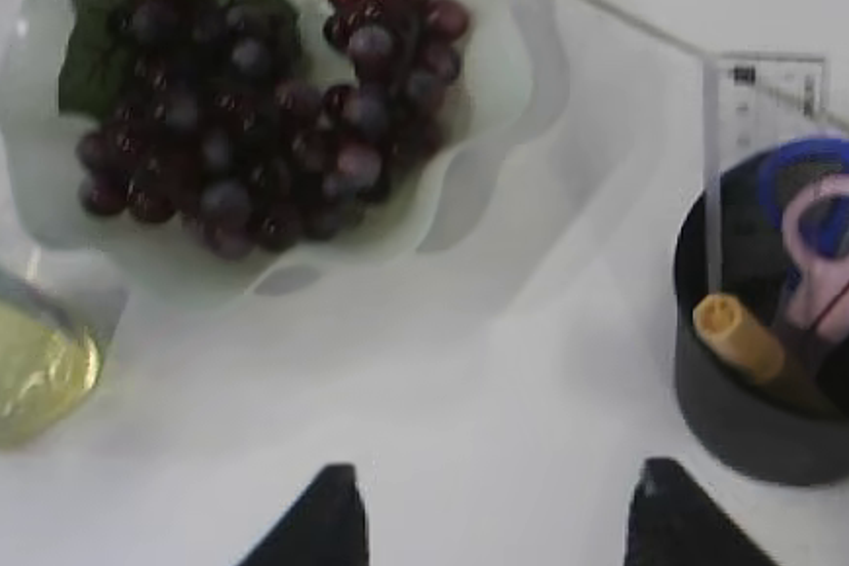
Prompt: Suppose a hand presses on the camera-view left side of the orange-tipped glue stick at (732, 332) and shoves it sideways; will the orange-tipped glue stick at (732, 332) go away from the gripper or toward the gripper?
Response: Away from the gripper.

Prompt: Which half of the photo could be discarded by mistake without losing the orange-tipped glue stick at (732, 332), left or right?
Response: Left.

